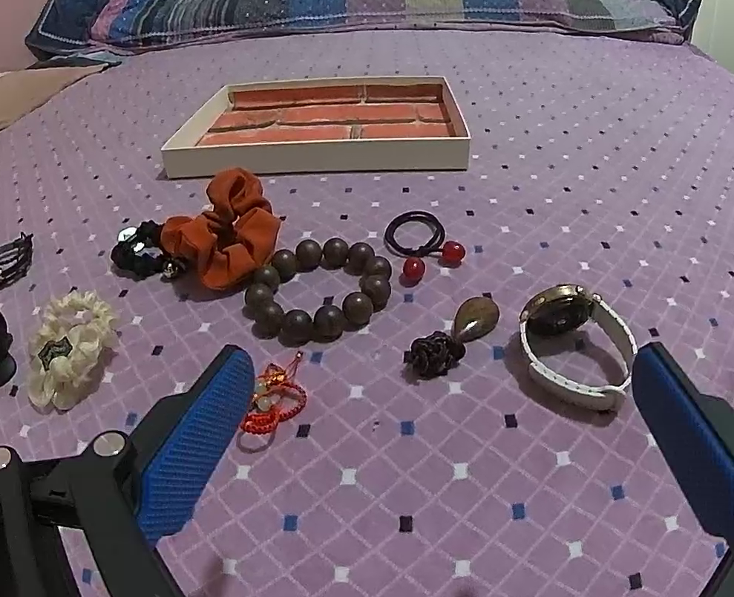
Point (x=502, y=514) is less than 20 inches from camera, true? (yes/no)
yes
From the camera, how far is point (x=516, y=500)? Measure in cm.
20.0
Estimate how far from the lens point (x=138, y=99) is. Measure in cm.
73.4
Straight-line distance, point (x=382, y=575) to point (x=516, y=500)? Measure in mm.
73
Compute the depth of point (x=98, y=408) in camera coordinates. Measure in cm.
24.5
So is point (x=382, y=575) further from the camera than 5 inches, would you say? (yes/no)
yes
